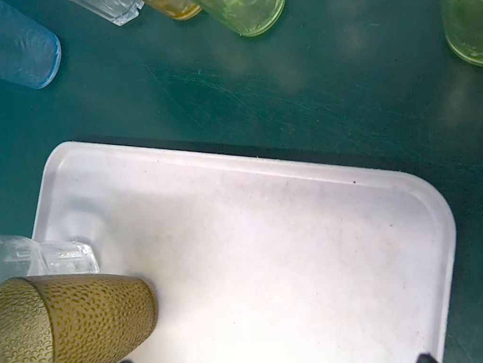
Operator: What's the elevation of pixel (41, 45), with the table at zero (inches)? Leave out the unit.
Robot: 0.9
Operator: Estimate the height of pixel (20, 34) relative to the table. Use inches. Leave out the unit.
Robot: 1.8
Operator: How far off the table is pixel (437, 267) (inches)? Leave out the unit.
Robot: 0.0
